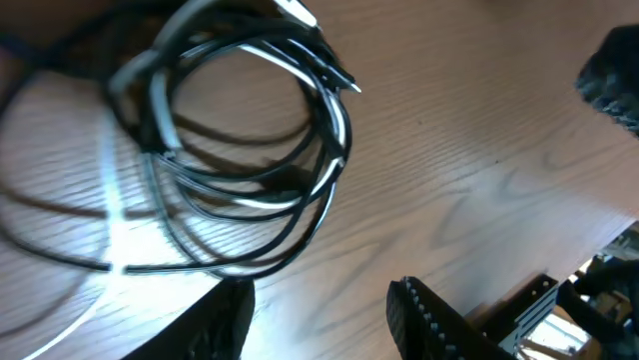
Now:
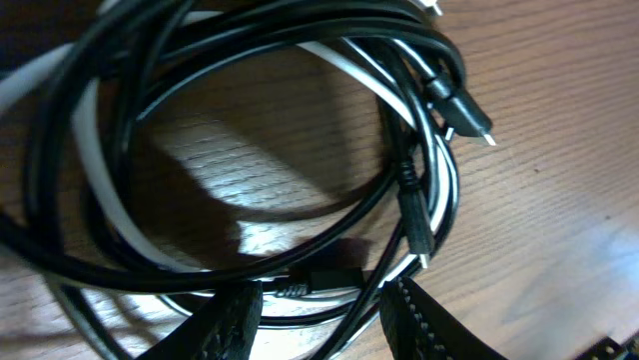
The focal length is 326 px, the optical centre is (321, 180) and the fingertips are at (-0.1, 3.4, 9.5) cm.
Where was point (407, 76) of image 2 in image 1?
[304, 59]
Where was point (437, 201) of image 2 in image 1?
[339, 127]
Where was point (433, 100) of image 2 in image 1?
[322, 71]
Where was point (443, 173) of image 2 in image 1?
[337, 111]
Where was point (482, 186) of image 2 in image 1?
[380, 134]
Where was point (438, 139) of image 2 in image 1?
[329, 92]
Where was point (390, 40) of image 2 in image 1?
[287, 40]
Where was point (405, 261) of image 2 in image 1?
[331, 166]
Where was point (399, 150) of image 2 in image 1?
[312, 102]
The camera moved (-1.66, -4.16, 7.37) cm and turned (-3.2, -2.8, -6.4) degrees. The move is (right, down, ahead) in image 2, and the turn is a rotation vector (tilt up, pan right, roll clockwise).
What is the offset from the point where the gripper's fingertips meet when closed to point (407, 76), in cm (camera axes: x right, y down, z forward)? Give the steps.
Match in image 1: (304, 59)
Lens distortion: small
Without the rotation = (304, 59) rotated by (3.2, 2.8, 6.4) degrees = (335, 38)
Shift in x = 335 - 407 = -72 px
Pixels from centre = 335 - 321 = 14 px
Depth = (focal length * move right - pixels from centre * move ahead) / shift = (326 * (-1.66) - 14 * 7.37) / (-72) = (-541.16 - 103.18) / (-72) = -644.34 / (-72) = 8.9 cm
Right of the camera = (x - centre x) * depth / focal length = (407 - 321) * 8.9 / 326 = 2.3 cm
Down from the camera = (y - centre y) * depth / focal length = (76 - 180) * 8.9 / 326 = -2.8 cm
Offset = (right, down, depth) - fingertips = (2.3, -2.8, 8.9) - (-0.1, 3.4, 9.5) = (2.4, -6.2, -0.6) cm
Would the fingertips close on that exact spot? no
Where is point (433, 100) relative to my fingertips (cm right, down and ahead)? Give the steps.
Match in image 1: (322, 71)
Lens distortion: small
Without the rotation = (322, 71) rotated by (3.2, 2.8, 6.4) degrees = (352, 52)
Shift in x = 352 - 433 = -81 px
Pixels from centre = 352 - 321 = 31 px
Depth = (focal length * move right - pixels from centre * move ahead) / shift = (326 * (-1.66) - 31 * 7.37) / (-81) = (-541.16 - 228.47) / (-81) = -769.63 / (-81) = 9.5 cm
Right of the camera = (x - centre x) * depth / focal length = (433 - 321) * 9.5 / 326 = 3.3 cm
Down from the camera = (y - centre y) * depth / focal length = (100 - 180) * 9.5 / 326 = -2.3 cm
Offset = (right, down, depth) - fingertips = (3.3, -2.3, 9.5) - (-0.1, 3.4, 9.5) = (3.4, -5.7, 0.0) cm
Would the fingertips close on that exact spot? no
